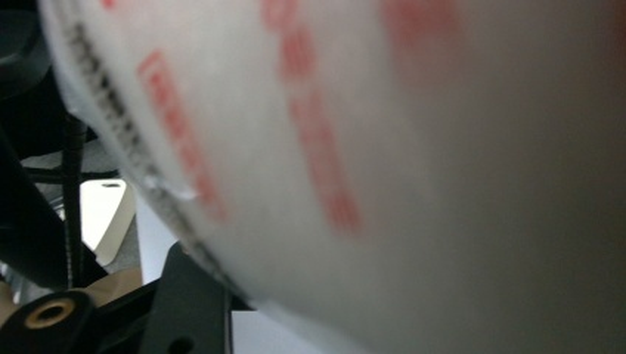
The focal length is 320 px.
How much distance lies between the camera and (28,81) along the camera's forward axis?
0.181 metres

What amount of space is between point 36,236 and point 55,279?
50 mm

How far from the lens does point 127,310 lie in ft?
0.227

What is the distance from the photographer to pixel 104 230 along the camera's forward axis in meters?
0.948

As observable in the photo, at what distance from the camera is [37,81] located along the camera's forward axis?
18.6 cm

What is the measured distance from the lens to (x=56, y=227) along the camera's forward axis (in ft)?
0.927

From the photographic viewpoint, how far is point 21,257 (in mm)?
277

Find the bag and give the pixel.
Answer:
(406, 148)

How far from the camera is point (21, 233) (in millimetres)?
269

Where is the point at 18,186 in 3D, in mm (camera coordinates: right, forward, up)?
(-230, 250, -8)

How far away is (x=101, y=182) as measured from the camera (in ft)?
3.569

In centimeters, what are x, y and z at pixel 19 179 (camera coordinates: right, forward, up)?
(-22.8, 24.8, -0.2)
